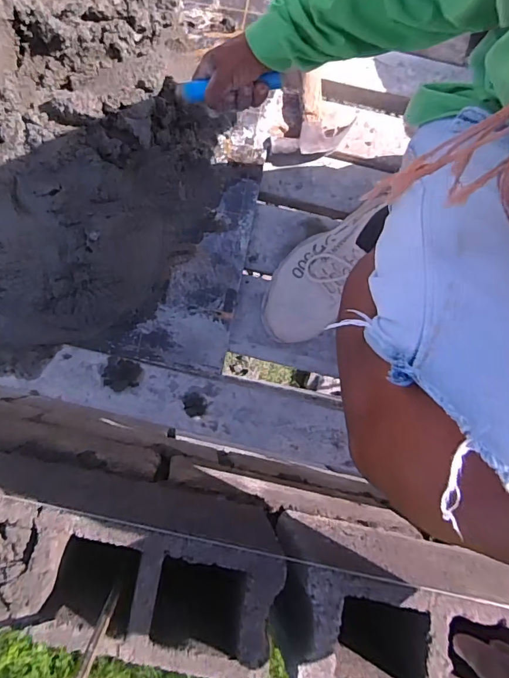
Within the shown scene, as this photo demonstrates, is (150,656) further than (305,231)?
No

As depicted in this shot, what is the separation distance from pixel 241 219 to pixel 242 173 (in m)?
0.07

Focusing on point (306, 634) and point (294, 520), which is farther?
point (294, 520)

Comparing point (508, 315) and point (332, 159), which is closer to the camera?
point (508, 315)

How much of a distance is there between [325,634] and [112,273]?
18.90 inches

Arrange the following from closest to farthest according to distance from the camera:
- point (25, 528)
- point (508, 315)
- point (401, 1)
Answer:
point (508, 315)
point (401, 1)
point (25, 528)

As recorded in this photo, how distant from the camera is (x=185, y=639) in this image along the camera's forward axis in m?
0.52

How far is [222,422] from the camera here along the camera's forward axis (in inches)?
25.31

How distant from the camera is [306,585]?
0.54 m

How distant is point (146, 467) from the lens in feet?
2.56

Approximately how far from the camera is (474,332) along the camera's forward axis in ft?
0.75

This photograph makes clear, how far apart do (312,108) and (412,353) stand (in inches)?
21.08

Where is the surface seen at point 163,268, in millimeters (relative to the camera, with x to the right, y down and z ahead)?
(-134, -104, 614)

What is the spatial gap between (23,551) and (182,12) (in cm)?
78.2

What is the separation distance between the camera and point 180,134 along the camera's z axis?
590 mm

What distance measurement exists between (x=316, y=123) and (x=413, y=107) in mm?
199

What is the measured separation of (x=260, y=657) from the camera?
52.7 cm

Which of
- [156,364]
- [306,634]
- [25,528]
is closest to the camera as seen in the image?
[25,528]

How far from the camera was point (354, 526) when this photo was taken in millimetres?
728

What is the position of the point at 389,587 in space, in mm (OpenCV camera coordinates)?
(142, 265, 542)

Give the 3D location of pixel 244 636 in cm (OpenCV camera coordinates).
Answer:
(-1.5, 31.1, 52.1)

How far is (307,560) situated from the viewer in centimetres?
54.0

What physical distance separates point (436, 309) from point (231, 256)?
16.52 inches
